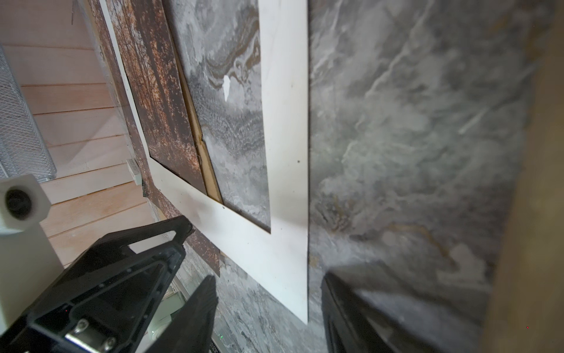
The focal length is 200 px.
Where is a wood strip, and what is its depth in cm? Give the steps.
Position in the image: (71, 214)
Endpoints: (87, 195), (95, 220)
Size in the image = √((95 − 87)² + (220 − 195)²) = 26 px
Real size ≈ 6.4 cm
Depth = focal length × real size ÷ size in the image = 200 × 6.4 ÷ 26 = 49.2 cm
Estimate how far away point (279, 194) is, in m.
0.102
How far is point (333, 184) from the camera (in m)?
0.076
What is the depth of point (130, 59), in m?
0.226
